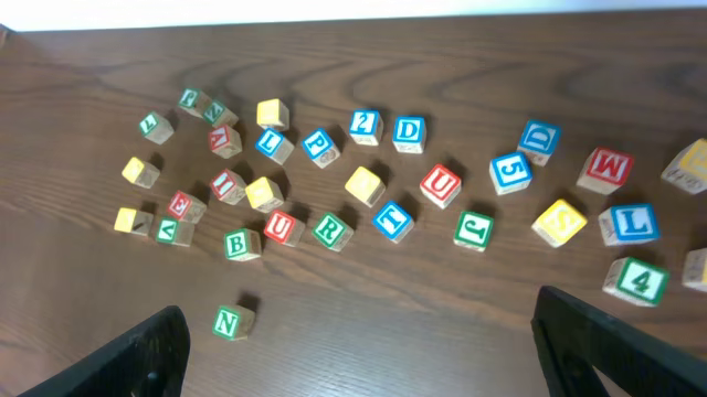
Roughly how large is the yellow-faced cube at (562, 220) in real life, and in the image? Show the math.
Actual size ≈ 3.6 cm
Edges: (544, 238), (574, 209)
Size in pixels = √((574 − 544)² + (238 − 209)²) = 42 px
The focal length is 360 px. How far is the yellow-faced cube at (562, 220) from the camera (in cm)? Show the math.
Distance from the camera = focal length × actual size ÷ size in pixels = 360 × 3.6 ÷ 42 = 30.9 cm
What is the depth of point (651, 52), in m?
0.359
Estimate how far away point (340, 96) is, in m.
0.457
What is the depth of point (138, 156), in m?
0.540
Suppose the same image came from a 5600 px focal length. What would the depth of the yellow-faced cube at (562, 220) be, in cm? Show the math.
Distance from the camera = focal length × actual size ÷ size in pixels = 5600 × 3.6 ÷ 42 = 480.0 cm
